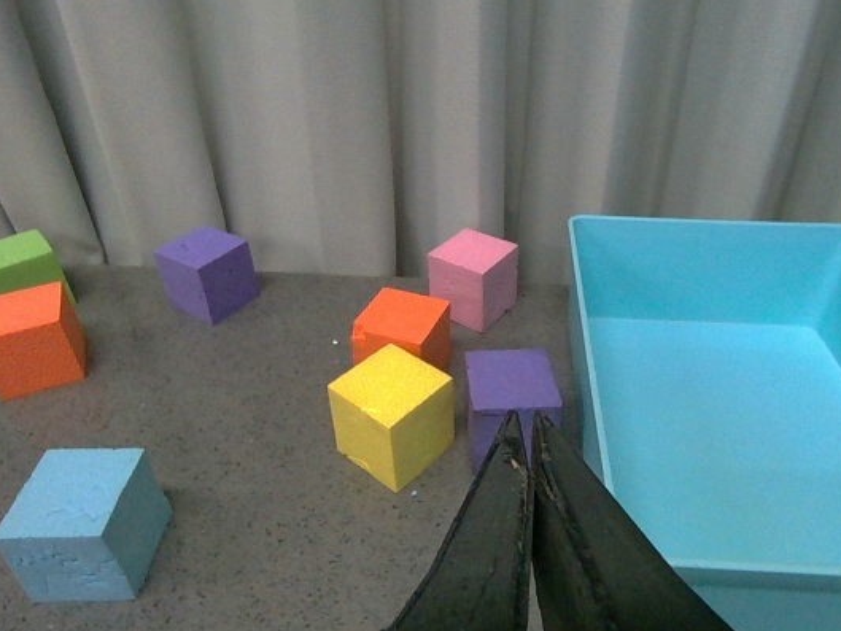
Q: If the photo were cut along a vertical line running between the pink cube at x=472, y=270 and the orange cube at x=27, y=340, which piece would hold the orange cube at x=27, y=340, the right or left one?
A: left
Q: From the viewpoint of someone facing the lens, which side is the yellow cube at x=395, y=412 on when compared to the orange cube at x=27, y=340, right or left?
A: left
